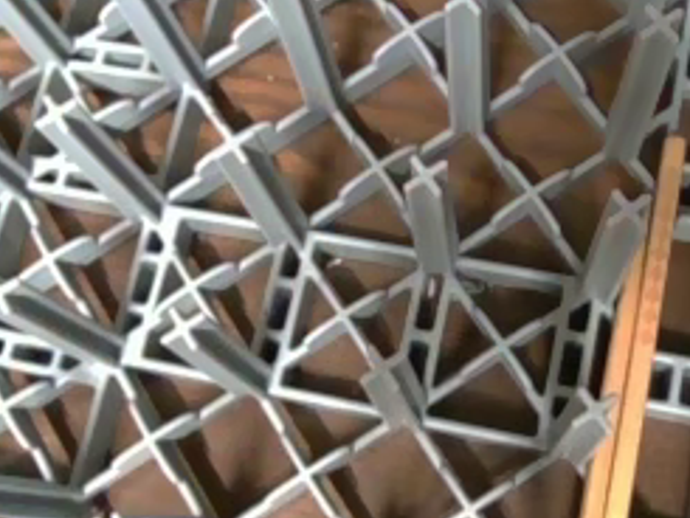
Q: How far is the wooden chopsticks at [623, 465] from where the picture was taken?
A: The camera is 27.4 centimetres from the wooden chopsticks at [623, 465].
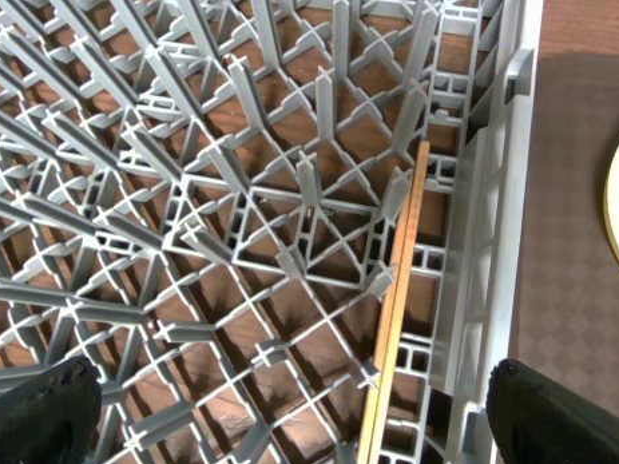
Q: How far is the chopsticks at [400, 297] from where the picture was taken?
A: The camera is 28.5 centimetres from the chopsticks at [400, 297].
